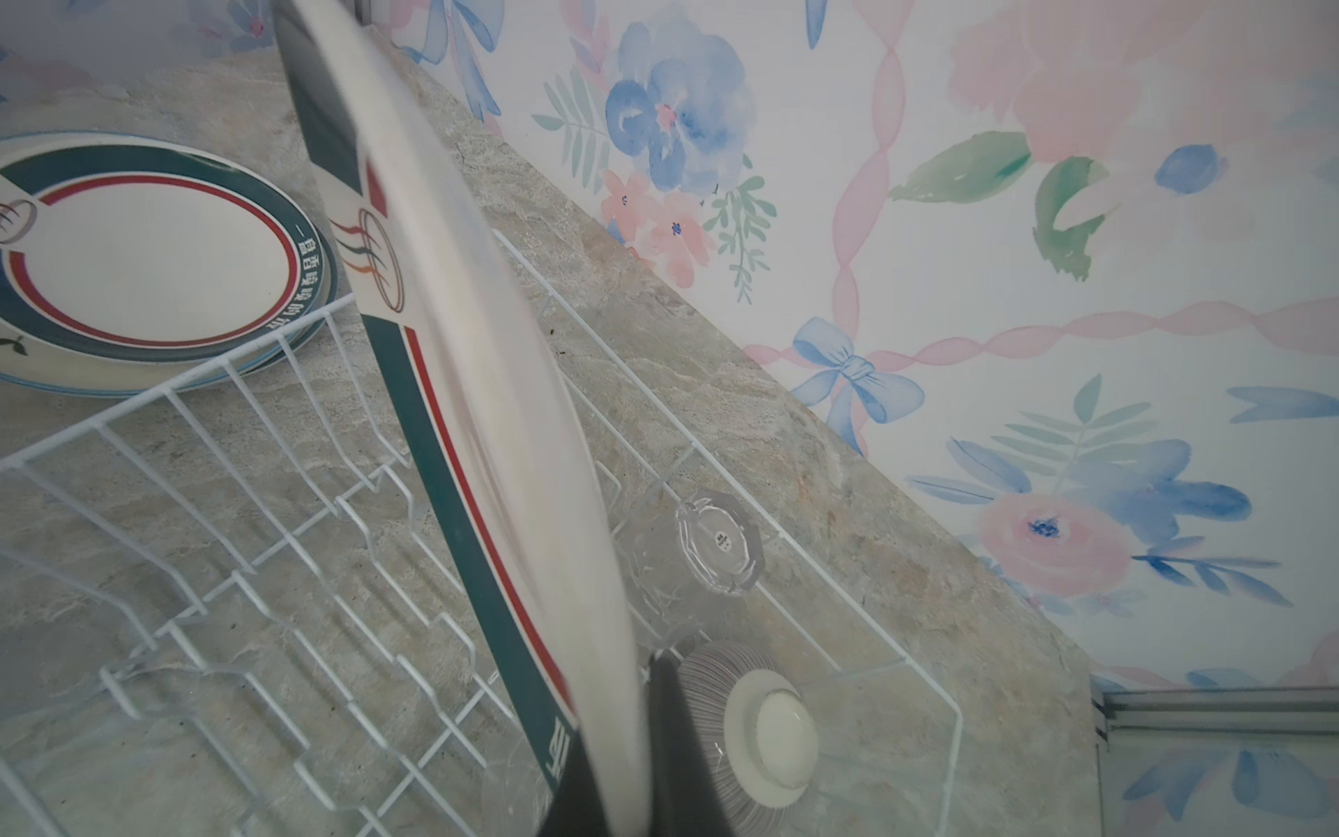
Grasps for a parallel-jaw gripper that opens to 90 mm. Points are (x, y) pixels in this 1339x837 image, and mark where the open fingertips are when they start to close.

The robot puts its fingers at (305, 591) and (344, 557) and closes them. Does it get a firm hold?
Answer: No

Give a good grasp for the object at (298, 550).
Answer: [[263, 551], [306, 520]]

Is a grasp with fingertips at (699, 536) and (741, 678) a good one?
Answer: No

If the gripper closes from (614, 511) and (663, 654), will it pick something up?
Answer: No

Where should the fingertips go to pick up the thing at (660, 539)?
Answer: [[669, 492], [729, 621]]

